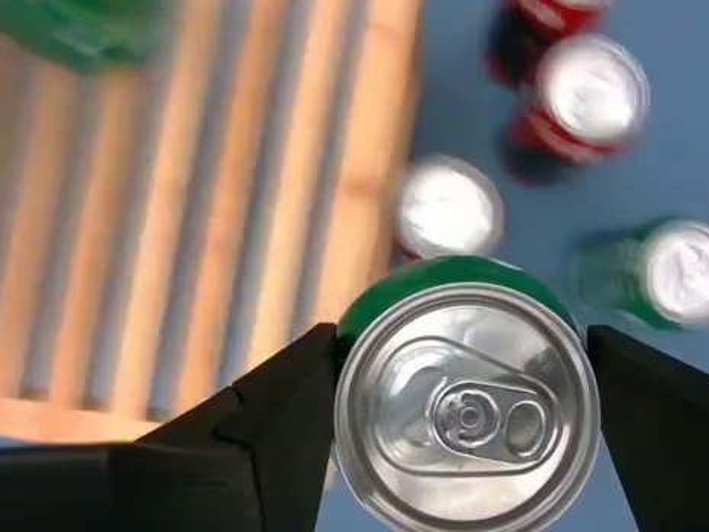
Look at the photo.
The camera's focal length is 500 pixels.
need width of the placed red can at pixel (x=578, y=121)
A: 1.5in
B: 2.4in
B: 2.4in
